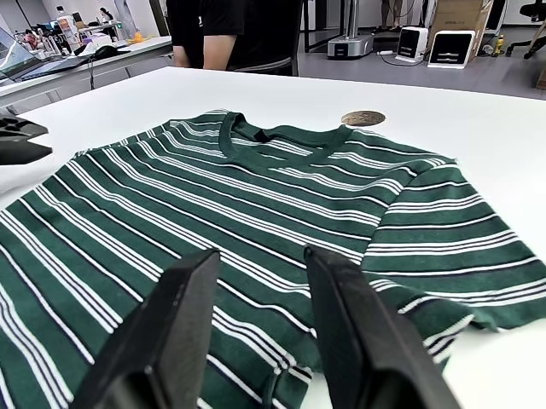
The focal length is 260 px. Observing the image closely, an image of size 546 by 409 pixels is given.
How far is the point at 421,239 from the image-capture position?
0.167 m

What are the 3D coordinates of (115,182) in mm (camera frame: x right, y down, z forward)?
(-171, -43, 285)

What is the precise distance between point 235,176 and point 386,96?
24.2 cm

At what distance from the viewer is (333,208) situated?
20.3 cm

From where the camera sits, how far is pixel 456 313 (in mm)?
117

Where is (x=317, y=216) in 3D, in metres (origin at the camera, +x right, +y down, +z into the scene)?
(0.036, -0.004, 0.200)

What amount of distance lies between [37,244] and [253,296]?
0.667 ft

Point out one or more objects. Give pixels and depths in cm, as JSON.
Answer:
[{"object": "small dark round disc", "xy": [363, 117], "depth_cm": 31.5}]

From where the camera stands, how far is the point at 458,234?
0.540ft

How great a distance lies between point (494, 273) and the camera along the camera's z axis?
14.3 centimetres

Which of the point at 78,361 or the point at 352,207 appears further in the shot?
the point at 352,207

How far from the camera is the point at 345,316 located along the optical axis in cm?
6.1

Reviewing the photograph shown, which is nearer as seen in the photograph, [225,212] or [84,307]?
[84,307]

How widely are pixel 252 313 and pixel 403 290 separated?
3.23 inches

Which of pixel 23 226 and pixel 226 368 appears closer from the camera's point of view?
pixel 226 368

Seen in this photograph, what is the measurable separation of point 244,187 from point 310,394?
17.4 cm

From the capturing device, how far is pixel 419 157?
231 millimetres

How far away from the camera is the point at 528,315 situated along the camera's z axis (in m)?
0.125
